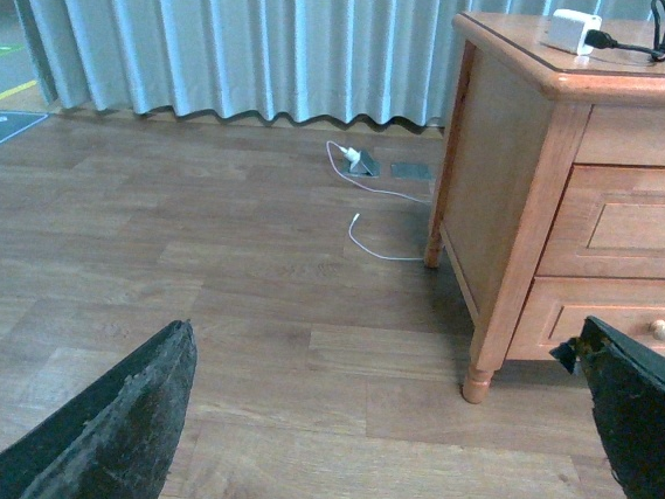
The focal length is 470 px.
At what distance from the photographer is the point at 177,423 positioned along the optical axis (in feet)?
0.296

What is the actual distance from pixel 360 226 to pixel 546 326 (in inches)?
23.63

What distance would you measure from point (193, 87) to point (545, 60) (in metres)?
1.461

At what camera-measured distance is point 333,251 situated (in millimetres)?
1063

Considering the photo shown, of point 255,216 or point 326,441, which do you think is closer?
point 326,441

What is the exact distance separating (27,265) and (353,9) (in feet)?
3.866

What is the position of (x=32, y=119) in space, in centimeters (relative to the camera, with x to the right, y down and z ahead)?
(-109.3, -47.2, 168.2)

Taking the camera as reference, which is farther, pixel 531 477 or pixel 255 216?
pixel 255 216

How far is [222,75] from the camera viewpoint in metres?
1.611

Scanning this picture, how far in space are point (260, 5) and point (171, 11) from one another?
298 mm

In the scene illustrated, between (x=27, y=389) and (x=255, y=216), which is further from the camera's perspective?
(x=255, y=216)

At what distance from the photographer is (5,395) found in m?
0.718

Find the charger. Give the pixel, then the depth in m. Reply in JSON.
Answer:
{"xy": [570, 29], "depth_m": 0.484}

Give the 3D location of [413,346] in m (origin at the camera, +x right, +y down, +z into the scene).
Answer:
(0.143, 0.172, 0.829)

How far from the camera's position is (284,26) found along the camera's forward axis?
152.6 centimetres

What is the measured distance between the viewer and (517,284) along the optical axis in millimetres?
576

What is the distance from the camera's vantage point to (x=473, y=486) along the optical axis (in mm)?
617

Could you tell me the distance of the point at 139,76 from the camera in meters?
1.635
